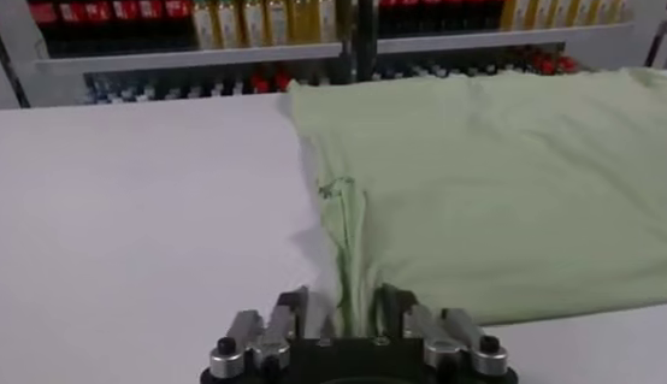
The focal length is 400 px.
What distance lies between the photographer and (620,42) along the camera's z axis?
139.8 cm

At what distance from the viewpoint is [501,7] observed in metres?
1.269

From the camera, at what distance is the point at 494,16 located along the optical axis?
127.9 cm

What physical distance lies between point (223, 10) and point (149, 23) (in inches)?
8.33

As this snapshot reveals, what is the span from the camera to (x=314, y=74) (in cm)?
126.8

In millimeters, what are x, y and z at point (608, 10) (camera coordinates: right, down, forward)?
(910, -601, 1337)

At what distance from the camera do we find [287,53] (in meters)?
1.191

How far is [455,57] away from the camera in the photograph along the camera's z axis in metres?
1.339

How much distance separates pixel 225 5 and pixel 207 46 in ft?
0.413

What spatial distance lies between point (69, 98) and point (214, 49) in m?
0.482

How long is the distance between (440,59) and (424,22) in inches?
5.48

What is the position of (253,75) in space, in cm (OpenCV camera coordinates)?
(-25.1, -36.3, 122.9)

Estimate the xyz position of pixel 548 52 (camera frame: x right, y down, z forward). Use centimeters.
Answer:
(74.2, -48.2, 138.9)

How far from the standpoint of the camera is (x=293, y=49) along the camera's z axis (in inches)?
46.54

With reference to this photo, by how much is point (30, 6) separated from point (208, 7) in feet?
1.538

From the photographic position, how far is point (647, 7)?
131.0cm

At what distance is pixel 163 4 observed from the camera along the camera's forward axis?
1.097m

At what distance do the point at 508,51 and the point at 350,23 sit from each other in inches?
23.36
